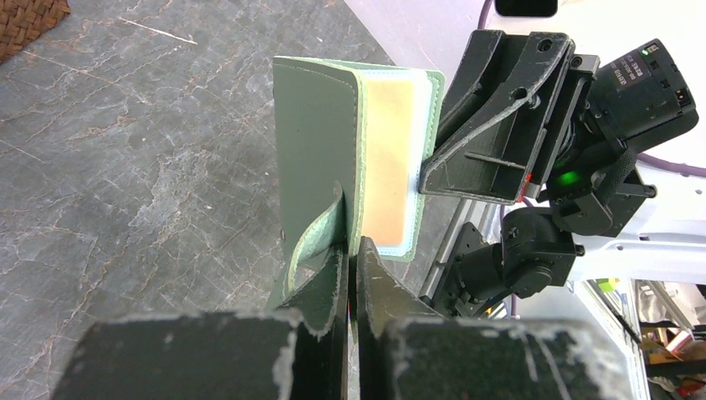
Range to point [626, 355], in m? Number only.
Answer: 0.748
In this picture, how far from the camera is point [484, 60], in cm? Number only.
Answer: 22.2
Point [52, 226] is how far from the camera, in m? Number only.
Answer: 0.230
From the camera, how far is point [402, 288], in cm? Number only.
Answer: 9.3
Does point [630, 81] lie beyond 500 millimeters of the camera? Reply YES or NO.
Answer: NO
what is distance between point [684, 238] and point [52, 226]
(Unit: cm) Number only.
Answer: 51.6
